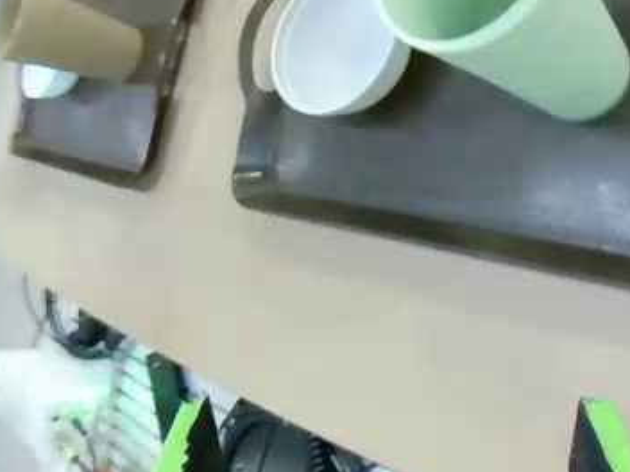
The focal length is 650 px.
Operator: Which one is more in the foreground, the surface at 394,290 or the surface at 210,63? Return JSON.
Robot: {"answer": "surface at 394,290"}
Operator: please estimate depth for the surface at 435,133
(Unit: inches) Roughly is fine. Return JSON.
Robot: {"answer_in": 17}
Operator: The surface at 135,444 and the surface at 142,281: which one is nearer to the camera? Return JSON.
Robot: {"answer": "surface at 142,281"}
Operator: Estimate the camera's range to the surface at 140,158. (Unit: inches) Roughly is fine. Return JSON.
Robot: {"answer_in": 26}
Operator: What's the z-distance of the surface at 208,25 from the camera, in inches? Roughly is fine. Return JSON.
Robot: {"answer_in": 24}
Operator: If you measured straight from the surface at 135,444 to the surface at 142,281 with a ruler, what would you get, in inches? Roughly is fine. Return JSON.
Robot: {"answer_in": 14}
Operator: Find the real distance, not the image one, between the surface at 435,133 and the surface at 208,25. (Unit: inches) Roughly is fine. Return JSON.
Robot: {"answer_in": 12}
